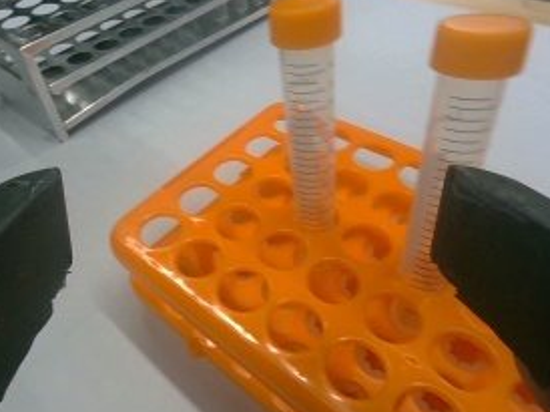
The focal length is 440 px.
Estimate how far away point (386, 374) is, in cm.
13.0
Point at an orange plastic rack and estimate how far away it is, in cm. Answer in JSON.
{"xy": [360, 354], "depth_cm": 13.5}
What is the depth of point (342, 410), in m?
0.122
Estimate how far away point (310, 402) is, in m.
0.126
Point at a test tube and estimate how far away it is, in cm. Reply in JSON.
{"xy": [482, 41], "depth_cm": 10.0}
